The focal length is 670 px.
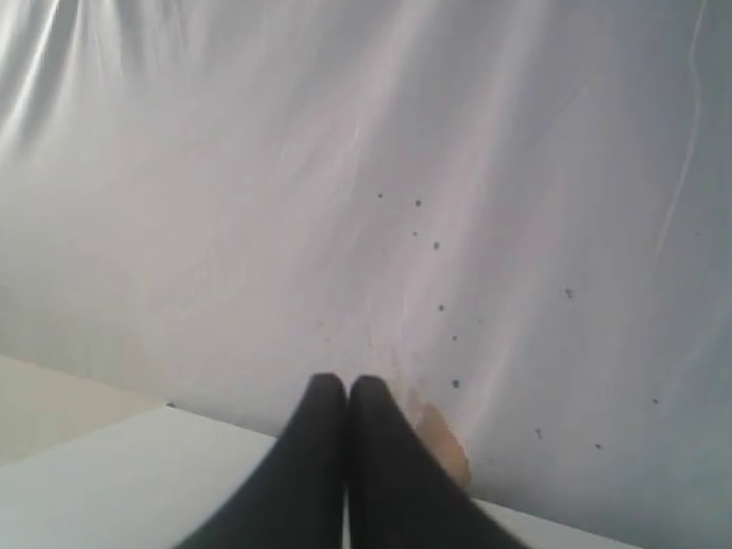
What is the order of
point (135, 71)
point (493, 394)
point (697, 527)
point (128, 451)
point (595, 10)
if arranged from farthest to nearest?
point (135, 71) → point (128, 451) → point (493, 394) → point (697, 527) → point (595, 10)

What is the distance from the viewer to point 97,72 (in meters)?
1.133

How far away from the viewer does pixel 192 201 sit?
106.7cm

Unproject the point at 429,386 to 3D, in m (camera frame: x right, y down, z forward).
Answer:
(0.087, 0.153, 0.920)

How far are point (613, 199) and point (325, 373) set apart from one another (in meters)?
0.484

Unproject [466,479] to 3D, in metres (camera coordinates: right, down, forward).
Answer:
(0.132, 0.269, 0.897)

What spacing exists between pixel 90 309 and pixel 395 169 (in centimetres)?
71.5

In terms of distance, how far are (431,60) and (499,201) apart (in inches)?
7.43

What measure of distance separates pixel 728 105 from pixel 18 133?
1187 mm

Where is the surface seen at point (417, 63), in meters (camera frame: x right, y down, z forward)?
(0.063, -0.257, 0.816)

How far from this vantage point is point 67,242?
49.36 inches

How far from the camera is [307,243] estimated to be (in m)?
0.964

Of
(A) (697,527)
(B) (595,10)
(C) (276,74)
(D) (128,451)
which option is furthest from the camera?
(D) (128,451)

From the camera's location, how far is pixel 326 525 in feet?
0.238

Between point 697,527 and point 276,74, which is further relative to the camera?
point 276,74

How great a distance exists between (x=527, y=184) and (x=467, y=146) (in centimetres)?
8.6

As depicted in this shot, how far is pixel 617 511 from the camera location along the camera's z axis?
31.67 inches

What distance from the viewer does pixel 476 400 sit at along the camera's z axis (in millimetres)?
884

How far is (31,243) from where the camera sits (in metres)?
1.317

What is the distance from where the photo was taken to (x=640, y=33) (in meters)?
0.676

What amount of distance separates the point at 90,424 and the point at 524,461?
27.43 inches

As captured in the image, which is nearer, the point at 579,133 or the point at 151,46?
the point at 579,133

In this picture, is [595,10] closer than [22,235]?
Yes
